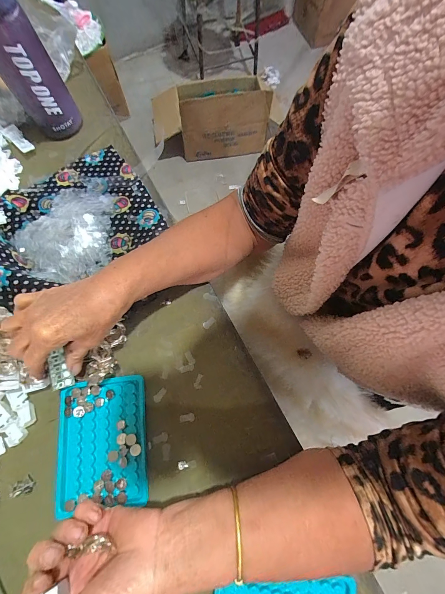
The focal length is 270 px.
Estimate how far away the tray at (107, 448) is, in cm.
30.3
